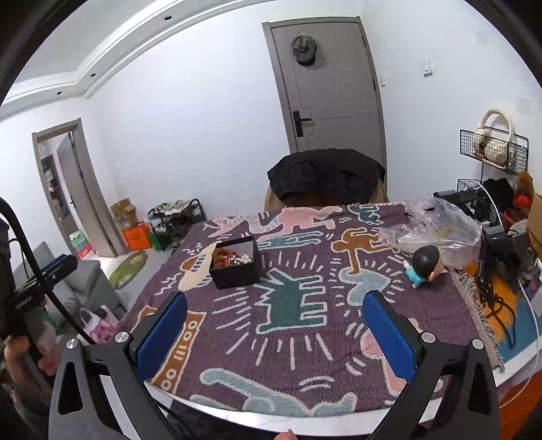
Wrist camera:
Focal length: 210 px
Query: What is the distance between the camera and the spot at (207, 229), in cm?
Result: That's 75.8 centimetres.
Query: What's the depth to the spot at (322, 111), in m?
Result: Approximately 1.530 metres.
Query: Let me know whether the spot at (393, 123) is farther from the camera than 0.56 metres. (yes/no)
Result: yes
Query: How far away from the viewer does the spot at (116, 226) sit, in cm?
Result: The depth is 228.8 centimetres.
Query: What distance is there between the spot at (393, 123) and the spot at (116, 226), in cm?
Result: roughly 337.5 centimetres
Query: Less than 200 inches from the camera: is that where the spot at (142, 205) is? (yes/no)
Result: yes
